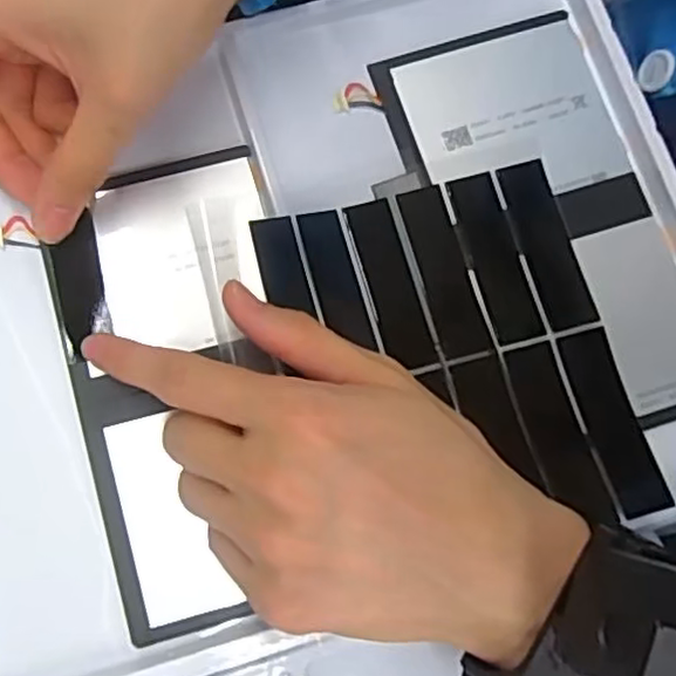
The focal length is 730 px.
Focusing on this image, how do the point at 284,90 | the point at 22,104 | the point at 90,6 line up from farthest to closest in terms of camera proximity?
the point at 284,90
the point at 22,104
the point at 90,6

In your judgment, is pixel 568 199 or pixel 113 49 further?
pixel 568 199

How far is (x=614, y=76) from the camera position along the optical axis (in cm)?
32.5

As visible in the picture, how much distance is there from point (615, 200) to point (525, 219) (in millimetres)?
40

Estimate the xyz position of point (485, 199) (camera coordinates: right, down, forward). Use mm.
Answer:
(59, -58, 309)

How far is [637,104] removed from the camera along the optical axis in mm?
324

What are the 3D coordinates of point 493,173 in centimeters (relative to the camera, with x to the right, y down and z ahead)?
(6.3, -6.9, 31.1)

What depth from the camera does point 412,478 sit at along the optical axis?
23.8 cm

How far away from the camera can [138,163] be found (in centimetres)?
28.6

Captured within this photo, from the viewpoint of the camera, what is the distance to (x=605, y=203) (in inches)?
12.60

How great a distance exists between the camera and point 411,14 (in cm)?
31.8

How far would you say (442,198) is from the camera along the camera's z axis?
306 mm

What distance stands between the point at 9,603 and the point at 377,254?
0.20 meters

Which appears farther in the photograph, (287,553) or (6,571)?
(6,571)

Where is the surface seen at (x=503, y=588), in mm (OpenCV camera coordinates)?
(48, 75, 245)

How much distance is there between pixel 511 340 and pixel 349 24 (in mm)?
150

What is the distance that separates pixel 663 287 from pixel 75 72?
0.997 feet

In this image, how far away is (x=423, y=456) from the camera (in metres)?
0.24

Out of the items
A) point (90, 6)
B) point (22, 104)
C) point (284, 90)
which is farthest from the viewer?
point (284, 90)

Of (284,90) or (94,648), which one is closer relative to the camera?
(94,648)

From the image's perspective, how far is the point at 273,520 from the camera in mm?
228

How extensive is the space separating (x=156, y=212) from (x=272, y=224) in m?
0.05

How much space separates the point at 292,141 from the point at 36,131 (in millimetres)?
105
